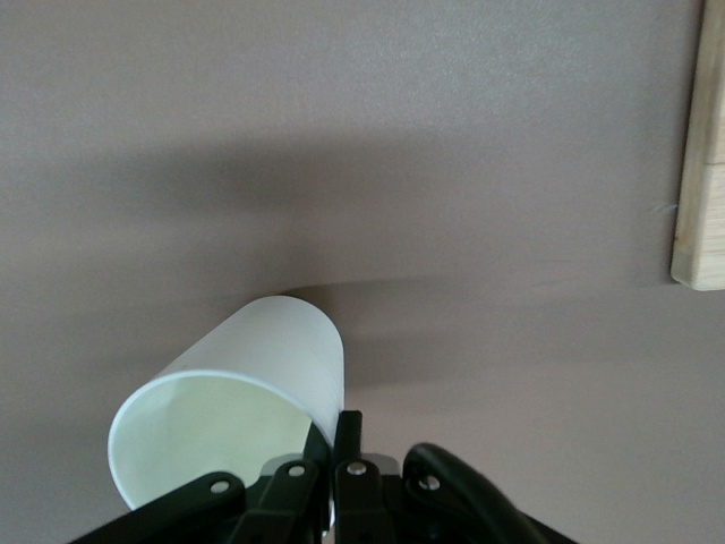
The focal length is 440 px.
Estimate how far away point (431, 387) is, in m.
0.223
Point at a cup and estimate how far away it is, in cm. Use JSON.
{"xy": [232, 407], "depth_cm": 18.9}
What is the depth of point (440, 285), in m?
0.205
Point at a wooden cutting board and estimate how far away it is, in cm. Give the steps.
Position in the image: (698, 257)
Opposite edges: (698, 52), (698, 289)
Apparent size = 289 - 52 = 237 px
True size ~ 9.7 cm
Depth = focal length * true size / apparent size = 440 * 9.7 / 237 = 18.0 cm
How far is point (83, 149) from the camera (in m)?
0.186
